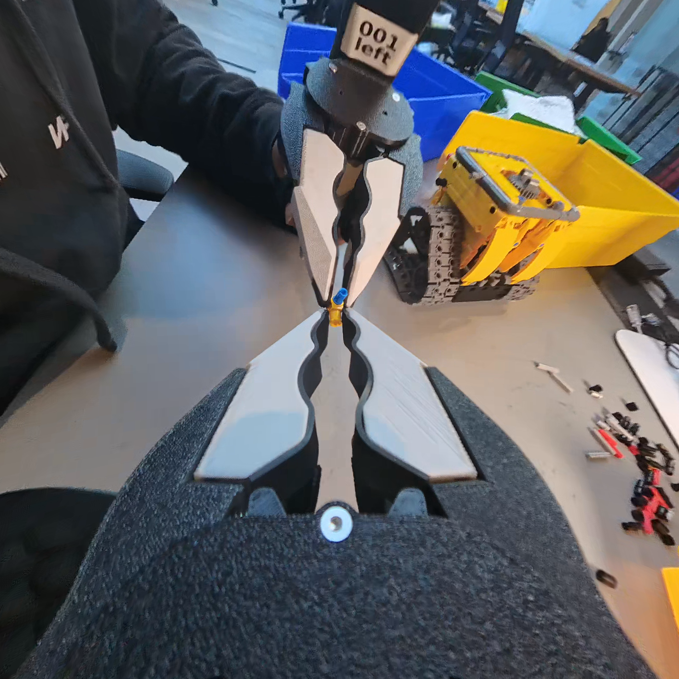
1. Okay, the point at x=641, y=110 versus the point at x=57, y=71: which one's closer to the camera? Answer in a sentence.
Of the point at x=641, y=110 and the point at x=57, y=71, the camera is closer to the point at x=57, y=71.
2. Check whether the point at x=478, y=300 lies at a greater depth than the point at x=624, y=48.
no
3. Measure the straight-line distance from the point at x=641, y=110 to the point at x=511, y=424. A rough figure will do. Answer in a sentence.
The straight-line distance between the point at x=641, y=110 and the point at x=511, y=424 is 241 inches.
4. Check which of the point at x=620, y=40 and the point at x=154, y=193 is farther from the camera. Answer in a sentence.
From the camera's viewpoint, the farther of the point at x=620, y=40 and the point at x=154, y=193 is the point at x=620, y=40.
5. Depth estimate for the point at x=511, y=424, please. A rough figure will do. Answer in a sentence.
The point at x=511, y=424 sits 10 inches from the camera.
6. How far is the point at x=57, y=71 away from the point at x=624, y=48? A rough figure will do. Answer in a sentence.
A straight line from the point at x=57, y=71 to the point at x=624, y=48 would be 276 inches long.
